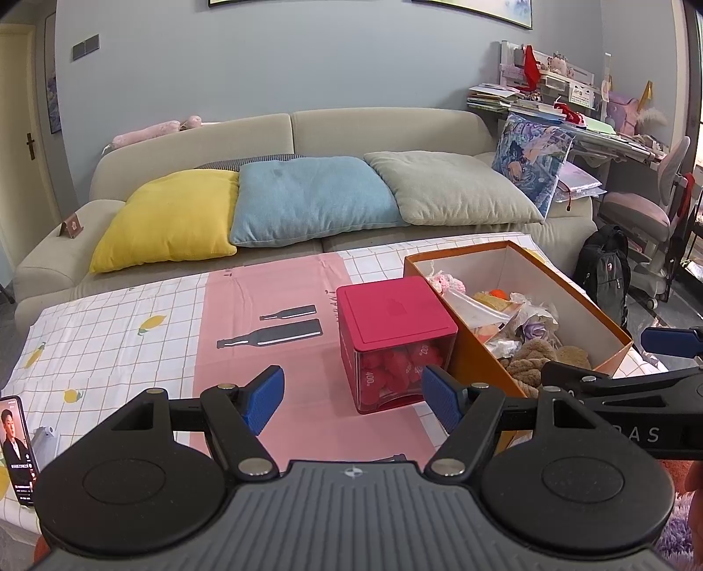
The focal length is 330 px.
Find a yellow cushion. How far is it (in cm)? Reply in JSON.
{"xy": [179, 217], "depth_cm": 69.8}
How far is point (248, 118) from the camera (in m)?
1.240
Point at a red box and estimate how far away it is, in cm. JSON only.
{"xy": [396, 328], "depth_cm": 35.0}
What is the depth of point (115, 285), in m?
0.661
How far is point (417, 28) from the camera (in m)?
1.208
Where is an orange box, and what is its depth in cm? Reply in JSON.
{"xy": [506, 266], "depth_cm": 54.7}
